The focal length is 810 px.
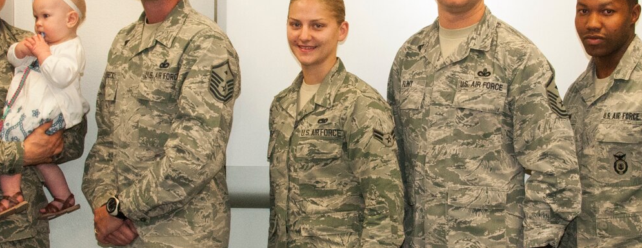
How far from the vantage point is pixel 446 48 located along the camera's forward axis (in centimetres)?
260

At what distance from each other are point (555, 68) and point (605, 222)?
977mm

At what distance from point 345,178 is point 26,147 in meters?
1.16

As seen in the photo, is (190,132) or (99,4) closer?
(190,132)

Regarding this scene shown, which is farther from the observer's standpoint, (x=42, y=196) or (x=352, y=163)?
(x=42, y=196)

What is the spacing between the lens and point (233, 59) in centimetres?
269

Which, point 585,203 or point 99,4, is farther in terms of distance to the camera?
point 99,4

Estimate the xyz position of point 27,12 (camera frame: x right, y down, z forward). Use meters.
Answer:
(-1.25, -0.48, 3.49)

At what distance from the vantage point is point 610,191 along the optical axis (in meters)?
2.47

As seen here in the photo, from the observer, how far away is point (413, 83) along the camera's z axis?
262 cm

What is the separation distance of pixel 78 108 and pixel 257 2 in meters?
0.84

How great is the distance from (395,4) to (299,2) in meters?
0.81

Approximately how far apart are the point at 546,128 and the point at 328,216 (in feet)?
2.37

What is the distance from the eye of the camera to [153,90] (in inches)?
105

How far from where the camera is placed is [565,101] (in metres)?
2.70

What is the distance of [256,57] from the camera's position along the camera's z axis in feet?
11.0

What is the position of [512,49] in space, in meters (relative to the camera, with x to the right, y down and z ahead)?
(0.60, -0.23, 2.49)

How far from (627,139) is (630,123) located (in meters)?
0.05

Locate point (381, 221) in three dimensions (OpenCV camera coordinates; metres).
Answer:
(0.18, 0.29, 2.43)

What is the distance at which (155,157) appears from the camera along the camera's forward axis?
267 cm

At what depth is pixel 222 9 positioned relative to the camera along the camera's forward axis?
3.35 m
